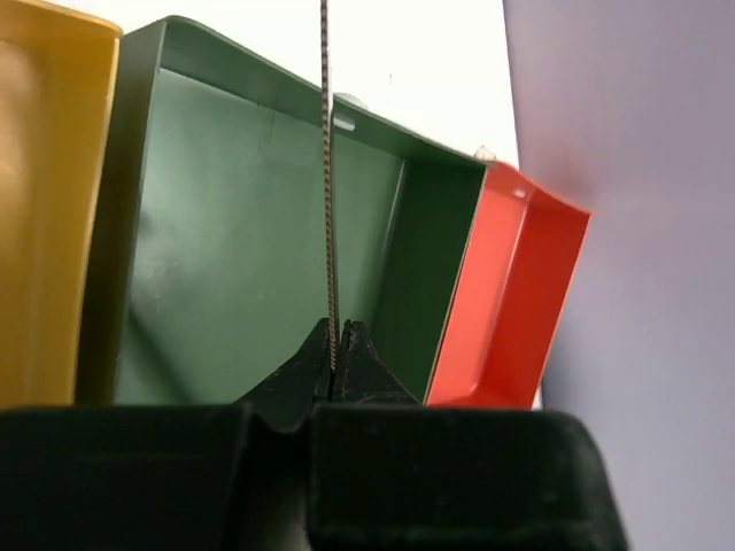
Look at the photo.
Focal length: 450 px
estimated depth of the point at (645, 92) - 30.7 centimetres
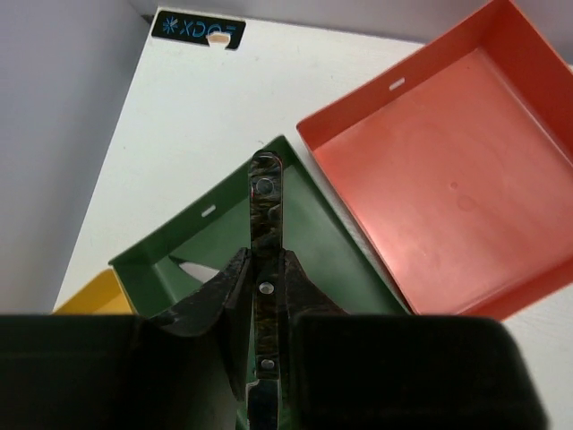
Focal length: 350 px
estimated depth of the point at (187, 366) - 5.1 centimetres
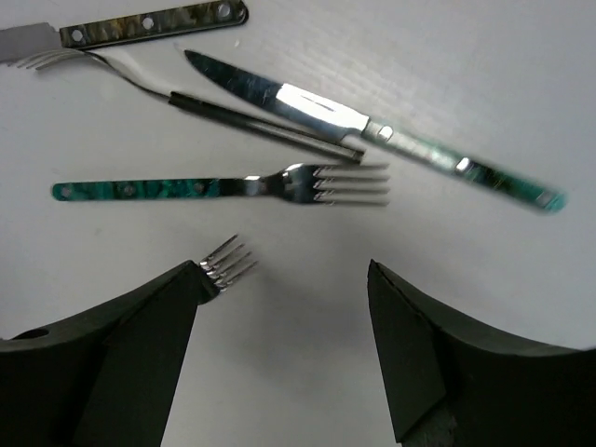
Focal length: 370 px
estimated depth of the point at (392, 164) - 21.0 centimetres
